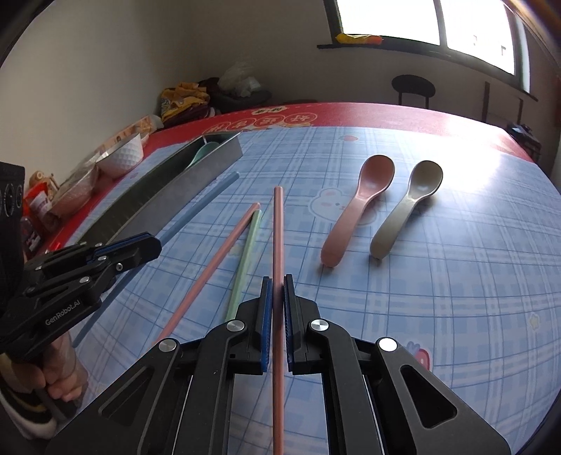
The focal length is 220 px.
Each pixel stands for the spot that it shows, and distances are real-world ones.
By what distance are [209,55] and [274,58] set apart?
43.5 cm

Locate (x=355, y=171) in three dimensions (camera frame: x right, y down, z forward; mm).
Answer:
(93, -73, 239)

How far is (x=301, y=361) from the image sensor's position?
0.064 m

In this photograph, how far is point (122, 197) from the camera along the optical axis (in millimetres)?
245

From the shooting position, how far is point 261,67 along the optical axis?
3.283 ft

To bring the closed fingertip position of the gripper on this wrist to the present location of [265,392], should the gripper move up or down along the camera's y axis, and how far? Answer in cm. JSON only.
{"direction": "down", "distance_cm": 5.8}

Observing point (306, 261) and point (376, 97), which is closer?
point (306, 261)

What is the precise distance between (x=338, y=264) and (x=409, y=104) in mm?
1224

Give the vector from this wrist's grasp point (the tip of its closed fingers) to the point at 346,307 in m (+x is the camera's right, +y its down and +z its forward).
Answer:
(0.045, 0.013, 0.003)

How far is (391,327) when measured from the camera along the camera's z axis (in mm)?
115

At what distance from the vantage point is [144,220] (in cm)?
20.7

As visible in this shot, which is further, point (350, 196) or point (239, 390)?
point (350, 196)

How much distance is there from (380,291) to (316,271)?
50 millimetres

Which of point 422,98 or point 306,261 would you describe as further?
point 422,98

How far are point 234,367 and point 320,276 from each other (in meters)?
0.102

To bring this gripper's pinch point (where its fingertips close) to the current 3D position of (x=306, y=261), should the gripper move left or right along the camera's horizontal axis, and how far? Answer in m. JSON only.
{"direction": "right", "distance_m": 0.022}

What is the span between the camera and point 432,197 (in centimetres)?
18.4

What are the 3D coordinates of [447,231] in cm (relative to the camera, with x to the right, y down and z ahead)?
(15.4, -0.1, 15.1)

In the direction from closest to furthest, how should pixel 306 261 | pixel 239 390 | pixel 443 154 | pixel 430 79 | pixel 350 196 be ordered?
pixel 239 390 → pixel 306 261 → pixel 350 196 → pixel 443 154 → pixel 430 79

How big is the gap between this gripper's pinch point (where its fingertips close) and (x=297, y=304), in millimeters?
38

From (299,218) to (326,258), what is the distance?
0.189ft

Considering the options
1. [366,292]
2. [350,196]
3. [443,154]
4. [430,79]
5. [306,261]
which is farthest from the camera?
[430,79]

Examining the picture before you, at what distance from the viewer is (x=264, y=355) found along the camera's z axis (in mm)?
69

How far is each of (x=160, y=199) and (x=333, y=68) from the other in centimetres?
118.9

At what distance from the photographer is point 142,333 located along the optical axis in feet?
0.466

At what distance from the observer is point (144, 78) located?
72.8cm

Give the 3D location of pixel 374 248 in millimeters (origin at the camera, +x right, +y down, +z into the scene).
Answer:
(73, 12, 151)
